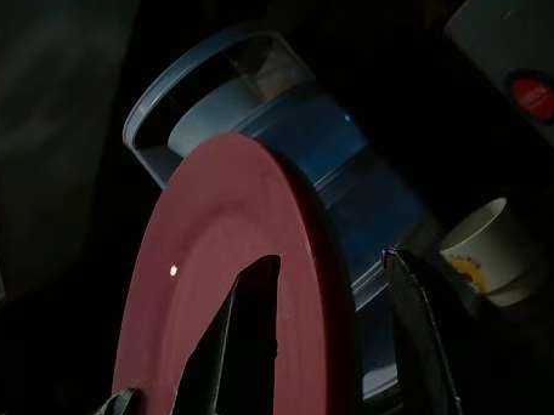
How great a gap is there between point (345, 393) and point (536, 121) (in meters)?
0.307

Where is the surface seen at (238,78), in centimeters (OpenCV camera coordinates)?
(-4.6, -15.4, 58.9)

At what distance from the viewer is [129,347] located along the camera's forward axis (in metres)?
0.303

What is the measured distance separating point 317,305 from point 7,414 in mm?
332

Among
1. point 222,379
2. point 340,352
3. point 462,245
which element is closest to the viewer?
point 222,379

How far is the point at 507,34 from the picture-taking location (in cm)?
32.6

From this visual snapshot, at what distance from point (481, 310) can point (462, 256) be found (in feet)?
0.235

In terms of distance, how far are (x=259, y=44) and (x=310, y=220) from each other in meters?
0.507

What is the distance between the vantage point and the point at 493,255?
484mm

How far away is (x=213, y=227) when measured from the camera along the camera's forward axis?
0.241 m

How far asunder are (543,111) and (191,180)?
248 mm

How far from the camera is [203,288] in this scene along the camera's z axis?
0.820 feet

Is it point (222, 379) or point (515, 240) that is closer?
point (222, 379)

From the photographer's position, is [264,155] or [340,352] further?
[264,155]

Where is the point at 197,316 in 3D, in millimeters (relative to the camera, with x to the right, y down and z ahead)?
(-40, 54, 252)

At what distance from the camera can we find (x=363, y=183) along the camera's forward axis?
580mm

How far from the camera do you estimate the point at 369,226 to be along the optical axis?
566 mm

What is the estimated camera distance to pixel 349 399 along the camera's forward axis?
0.104 metres

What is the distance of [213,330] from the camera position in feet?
0.269

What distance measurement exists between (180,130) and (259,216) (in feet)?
1.490

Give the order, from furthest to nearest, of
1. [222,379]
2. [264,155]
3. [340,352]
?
[264,155] > [340,352] > [222,379]

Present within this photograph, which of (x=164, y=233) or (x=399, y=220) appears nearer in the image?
(x=164, y=233)

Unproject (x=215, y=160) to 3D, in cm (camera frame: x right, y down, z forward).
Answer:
(-2.8, -2.1, 22.3)
